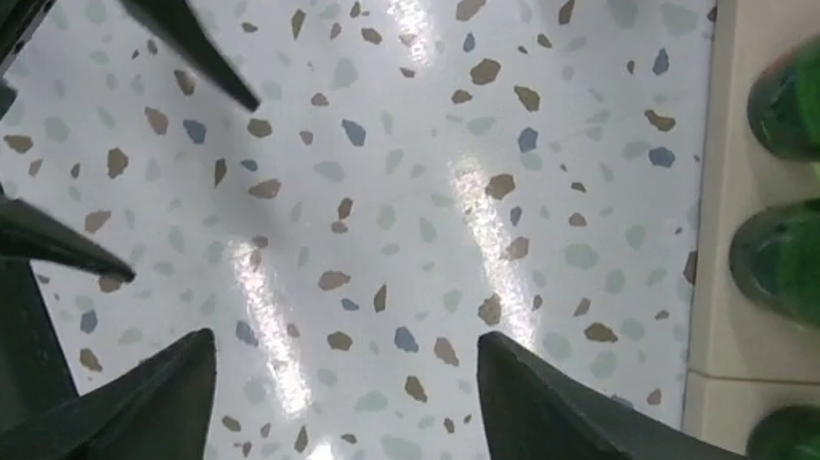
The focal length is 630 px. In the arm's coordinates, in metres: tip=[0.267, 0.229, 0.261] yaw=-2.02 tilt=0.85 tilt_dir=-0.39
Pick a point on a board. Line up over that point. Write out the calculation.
Board: at (735, 356)
Going straight down, the gripper lands at: (374, 285)
Gap right in the picture: about 0.209 m
Gap up in the picture: about -0.039 m
Picture right, in the arm's axes = (cos(yaw), sin(yaw)) = (cos(-2.02), sin(-2.02)) = (-0.434, -0.901)
Picture up, in the arm's axes = (-sin(yaw), cos(yaw)) = (0.901, -0.434)
Move = gap right * picture right + gap up * picture up = 0.209 * (-0.434, -0.901) + (-0.039) * (0.901, -0.434) = (-0.126, -0.171) m
New position = tip + move = (0.267, 0.229) + (-0.126, -0.171) = (0.141, 0.058) m
Distance to move = sqrt((-0.126)^2 + (-0.171)^2) = 0.212 m
Already lined up (within 0.02 m)? 0.212 >= 0.02, so no
